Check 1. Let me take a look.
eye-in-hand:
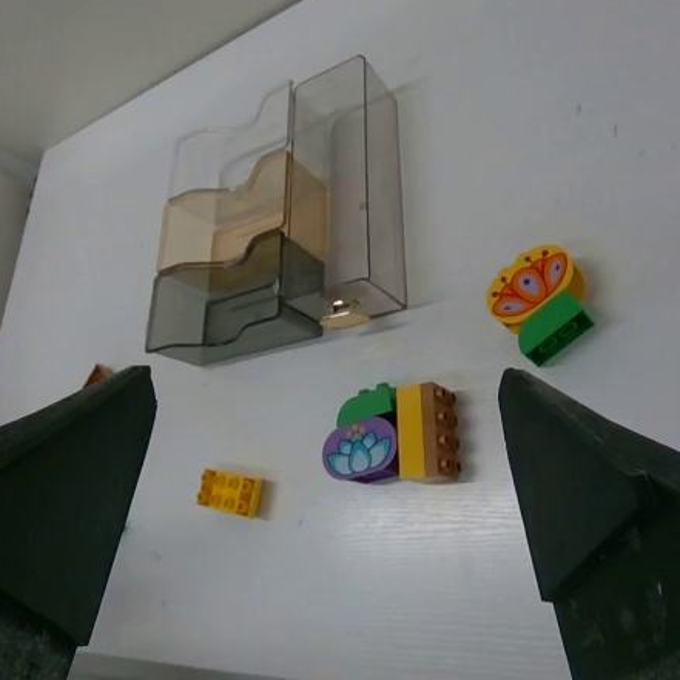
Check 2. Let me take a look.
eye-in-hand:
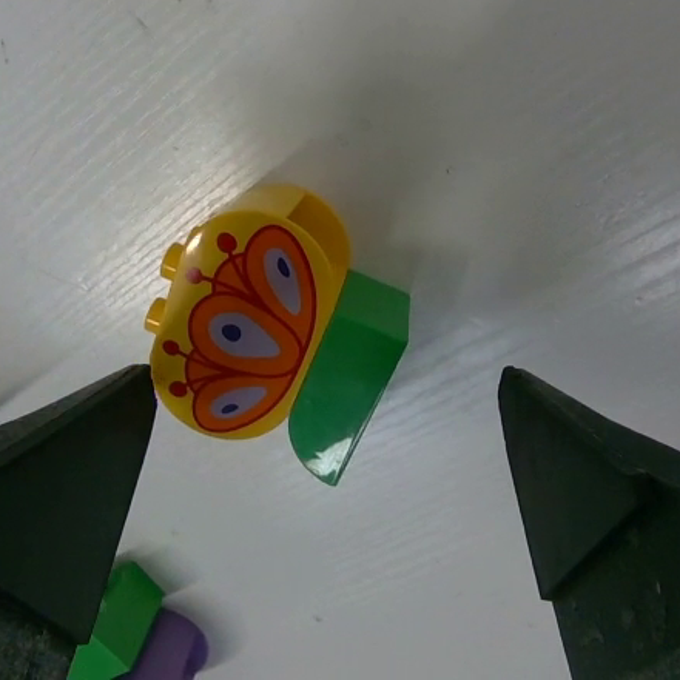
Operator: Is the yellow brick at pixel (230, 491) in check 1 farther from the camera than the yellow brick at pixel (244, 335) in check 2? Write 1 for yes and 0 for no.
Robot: 1
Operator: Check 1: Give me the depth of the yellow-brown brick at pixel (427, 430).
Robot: 40.5 centimetres
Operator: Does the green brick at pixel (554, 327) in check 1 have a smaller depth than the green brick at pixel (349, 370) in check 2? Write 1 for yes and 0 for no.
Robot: 0
